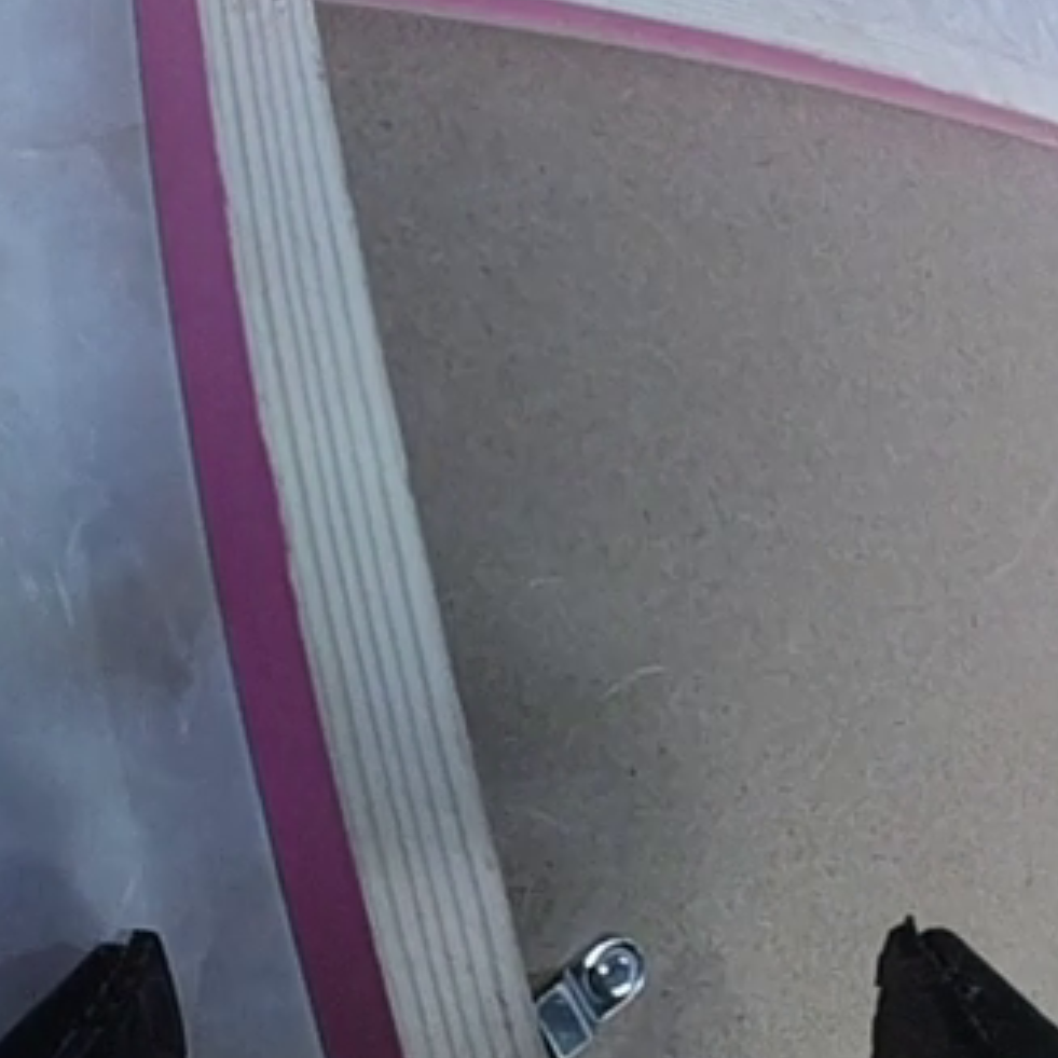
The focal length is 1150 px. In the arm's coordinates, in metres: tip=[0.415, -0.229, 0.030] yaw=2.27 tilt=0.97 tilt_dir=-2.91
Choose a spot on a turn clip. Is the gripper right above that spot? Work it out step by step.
Turn clip: at (590, 991)
Where the gripper would land: (491, 996)
Error right in the image: about 0.019 m
Error up in the image: about -0.003 m
Image right, in the arm's axes = (cos(yaw), sin(yaw)) = (cos(2.27), sin(2.27)) = (-0.644, 0.765)
Image up, in the arm's axes = (-sin(yaw), cos(yaw)) = (-0.765, -0.644)
Move = error right * image right + error up * image up = 0.019 * (-0.644, 0.765) + (-0.003) * (-0.765, -0.644) = (-0.010, 0.016) m
New position = tip + move = (0.415, -0.229) + (-0.010, 0.016) = (0.405, -0.213) m
Distance to move = sqrt((-0.010)^2 + 0.016^2) = 0.019 m
Lined up (within 0.02 m)? 0.019 < 0.02, so yes
